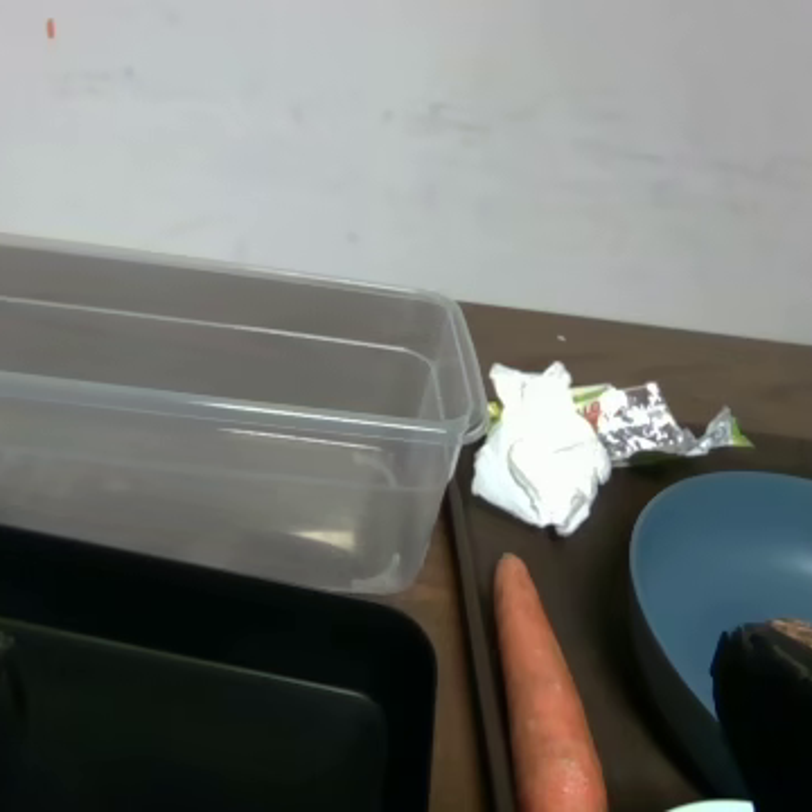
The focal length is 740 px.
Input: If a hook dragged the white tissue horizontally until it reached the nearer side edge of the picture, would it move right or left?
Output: right
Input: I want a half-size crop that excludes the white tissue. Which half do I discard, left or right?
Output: right
